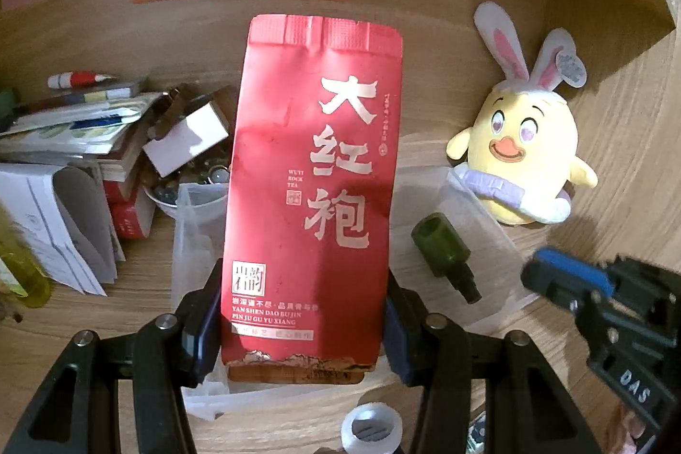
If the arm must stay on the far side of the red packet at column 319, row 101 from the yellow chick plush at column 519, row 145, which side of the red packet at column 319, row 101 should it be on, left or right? Left.
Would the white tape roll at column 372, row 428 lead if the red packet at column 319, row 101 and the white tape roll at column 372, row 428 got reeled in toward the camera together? No.
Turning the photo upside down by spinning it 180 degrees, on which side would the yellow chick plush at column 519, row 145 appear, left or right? Left.
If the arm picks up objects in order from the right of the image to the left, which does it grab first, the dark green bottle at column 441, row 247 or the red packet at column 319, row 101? The dark green bottle.
